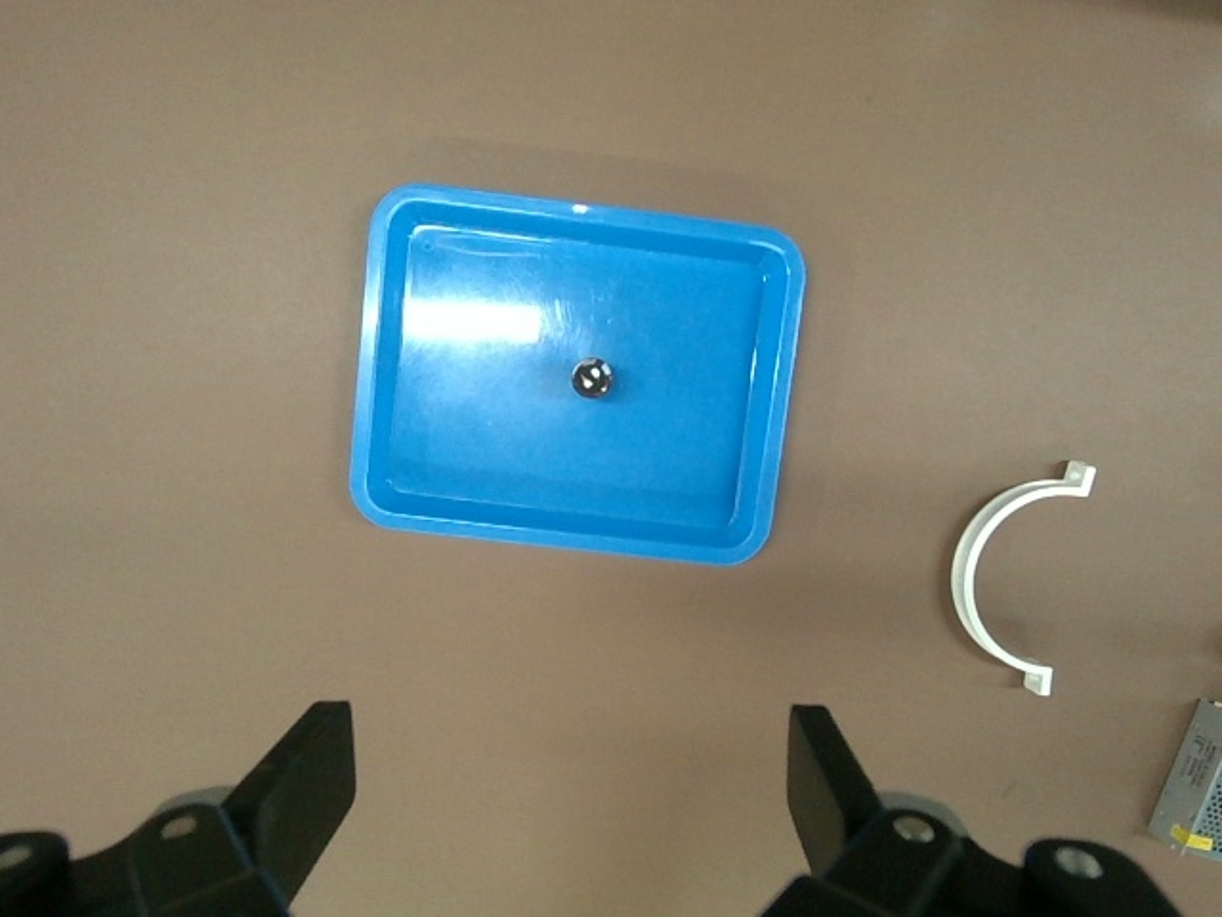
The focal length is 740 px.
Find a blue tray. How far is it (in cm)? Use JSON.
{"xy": [579, 363], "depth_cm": 55.4}
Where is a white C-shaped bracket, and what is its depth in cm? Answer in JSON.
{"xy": [1079, 476], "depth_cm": 60.1}
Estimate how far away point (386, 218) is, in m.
0.555
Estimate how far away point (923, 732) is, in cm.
64.4
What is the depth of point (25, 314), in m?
0.578
